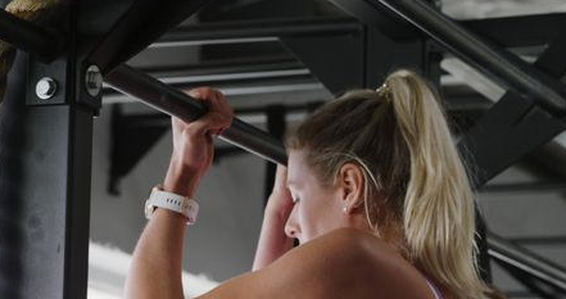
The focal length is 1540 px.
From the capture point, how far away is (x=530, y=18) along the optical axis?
3152 mm

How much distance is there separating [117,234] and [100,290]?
16 cm

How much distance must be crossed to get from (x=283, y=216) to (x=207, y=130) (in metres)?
0.48

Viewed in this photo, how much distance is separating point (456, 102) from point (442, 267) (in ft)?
8.26

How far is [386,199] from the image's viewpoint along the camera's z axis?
79.6 inches

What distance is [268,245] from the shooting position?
2.44 m

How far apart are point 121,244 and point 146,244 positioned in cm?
231

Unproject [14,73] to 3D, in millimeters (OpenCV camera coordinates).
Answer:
(-308, -87, 1758)

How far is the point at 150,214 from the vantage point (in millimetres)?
1953

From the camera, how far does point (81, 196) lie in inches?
67.5

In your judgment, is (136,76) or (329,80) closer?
(136,76)

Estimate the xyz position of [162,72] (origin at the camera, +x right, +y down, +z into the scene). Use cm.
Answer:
(-29, -18, 364)

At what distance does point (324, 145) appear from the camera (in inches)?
80.4

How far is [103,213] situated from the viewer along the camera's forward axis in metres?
4.13

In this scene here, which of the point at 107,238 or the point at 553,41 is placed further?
the point at 107,238

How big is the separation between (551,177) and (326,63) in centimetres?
292

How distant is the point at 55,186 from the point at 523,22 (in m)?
1.65

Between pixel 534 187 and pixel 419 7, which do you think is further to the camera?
pixel 534 187

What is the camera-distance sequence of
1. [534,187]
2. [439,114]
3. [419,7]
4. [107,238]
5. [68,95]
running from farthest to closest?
[534,187] > [107,238] > [419,7] > [439,114] > [68,95]

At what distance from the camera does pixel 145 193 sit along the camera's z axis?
169 inches

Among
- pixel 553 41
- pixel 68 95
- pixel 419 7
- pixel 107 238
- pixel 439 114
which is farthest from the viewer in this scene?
pixel 107 238

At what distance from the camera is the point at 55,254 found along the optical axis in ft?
5.53

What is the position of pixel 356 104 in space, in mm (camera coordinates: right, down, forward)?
(98, -60, 2063)
